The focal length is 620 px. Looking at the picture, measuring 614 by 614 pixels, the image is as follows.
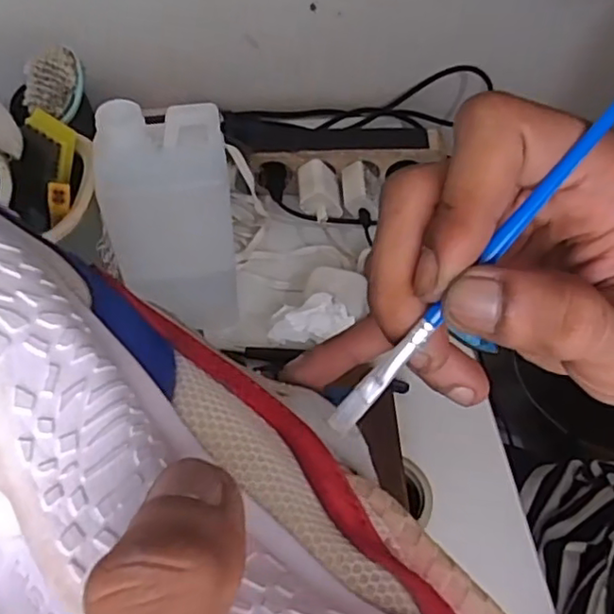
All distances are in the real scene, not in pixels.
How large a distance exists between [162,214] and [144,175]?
3.4cm

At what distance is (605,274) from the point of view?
177mm

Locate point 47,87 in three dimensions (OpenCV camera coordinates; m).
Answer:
(-0.185, -0.157, 0.444)

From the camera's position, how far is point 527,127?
0.15 metres

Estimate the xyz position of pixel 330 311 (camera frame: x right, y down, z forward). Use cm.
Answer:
(1.9, 0.3, 50.9)

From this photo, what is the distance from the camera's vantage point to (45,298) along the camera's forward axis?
0.13m

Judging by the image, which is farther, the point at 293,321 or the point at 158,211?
the point at 293,321

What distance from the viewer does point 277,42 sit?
669 mm

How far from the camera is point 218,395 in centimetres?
15.5

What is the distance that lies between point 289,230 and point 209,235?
180mm

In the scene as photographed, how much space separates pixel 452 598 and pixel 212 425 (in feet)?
0.22

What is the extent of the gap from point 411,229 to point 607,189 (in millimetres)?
52

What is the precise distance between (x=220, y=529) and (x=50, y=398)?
4.3 centimetres

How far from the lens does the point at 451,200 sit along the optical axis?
0.522 feet

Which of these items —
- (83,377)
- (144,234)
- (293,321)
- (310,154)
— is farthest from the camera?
(310,154)

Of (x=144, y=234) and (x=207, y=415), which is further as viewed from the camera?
(x=144, y=234)

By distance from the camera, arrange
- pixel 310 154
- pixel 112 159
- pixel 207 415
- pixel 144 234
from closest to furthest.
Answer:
pixel 207 415 → pixel 112 159 → pixel 144 234 → pixel 310 154

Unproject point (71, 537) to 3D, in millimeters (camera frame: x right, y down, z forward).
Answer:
(-41, 40, 107)

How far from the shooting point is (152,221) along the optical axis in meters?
0.42

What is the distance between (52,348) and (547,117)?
0.13m

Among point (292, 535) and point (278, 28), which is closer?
point (292, 535)

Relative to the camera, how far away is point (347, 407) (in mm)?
177

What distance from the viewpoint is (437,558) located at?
14.7 centimetres
